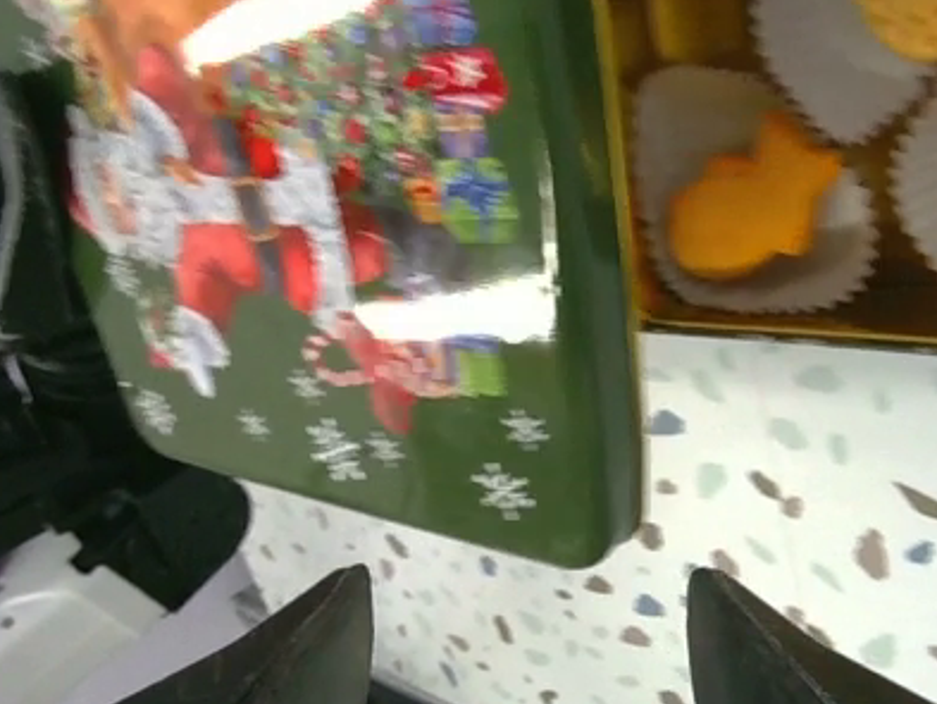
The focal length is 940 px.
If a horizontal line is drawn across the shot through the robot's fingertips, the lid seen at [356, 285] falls above it.
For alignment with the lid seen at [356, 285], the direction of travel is left.
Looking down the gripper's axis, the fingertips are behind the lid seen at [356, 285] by 3 inches.
